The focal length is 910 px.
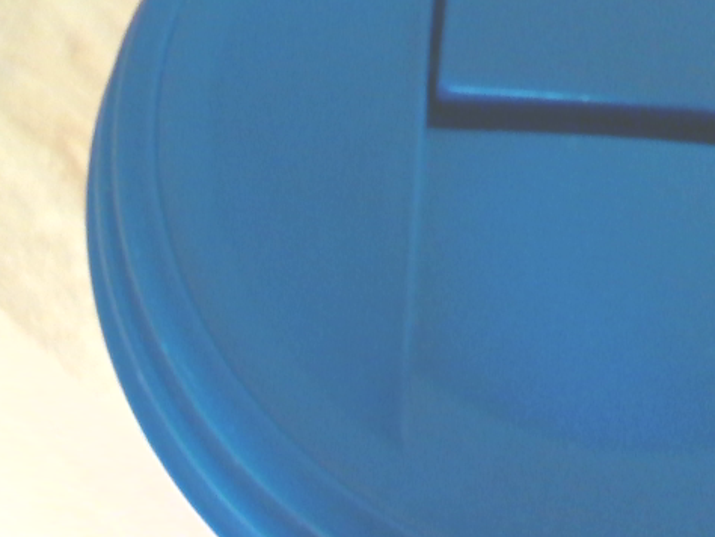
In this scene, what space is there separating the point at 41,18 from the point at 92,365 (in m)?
0.145

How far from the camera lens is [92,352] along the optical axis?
15.35 inches

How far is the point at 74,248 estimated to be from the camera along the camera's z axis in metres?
0.381

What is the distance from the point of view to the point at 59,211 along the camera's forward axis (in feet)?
1.233

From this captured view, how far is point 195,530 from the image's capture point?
417 mm

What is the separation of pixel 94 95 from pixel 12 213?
0.059 meters

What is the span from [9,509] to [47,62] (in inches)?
7.39

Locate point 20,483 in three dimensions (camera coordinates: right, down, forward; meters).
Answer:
(-0.143, 0.091, 0.387)

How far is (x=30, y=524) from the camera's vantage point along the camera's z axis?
0.390 metres

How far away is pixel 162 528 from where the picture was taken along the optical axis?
0.412m

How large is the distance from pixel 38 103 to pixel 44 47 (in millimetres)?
22

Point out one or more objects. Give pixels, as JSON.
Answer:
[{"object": "blue lid", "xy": [474, 279]}]

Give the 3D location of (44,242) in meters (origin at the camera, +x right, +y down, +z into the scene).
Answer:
(-0.130, -0.011, 0.376)

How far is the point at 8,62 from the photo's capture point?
0.362 metres

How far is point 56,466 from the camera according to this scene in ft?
1.283
